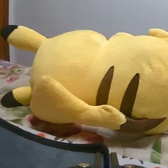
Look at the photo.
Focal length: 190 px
- What's the depth of the spot at <93, 37> in this frame? No need to be exact.
- 18 in.
- So which is further, the spot at <100, 139> or the spot at <121, 1>?
- The spot at <121, 1>.
- Estimate the camera's range to the spot at <125, 23>. No need to be exact.
- 55 in.
- The spot at <45, 12> is how far from the camera? No need to be exact.
- 64 in.
- What distance is the spot at <140, 68> from the camera at? No need to be exact.
- 15 in.
- Let me know the depth of the spot at <151, 88>. No need to be exact.
- 14 in.
- Checking: how far is the spot at <100, 139> from the spot at <125, 23>? No need to be exact.
- 46 in.
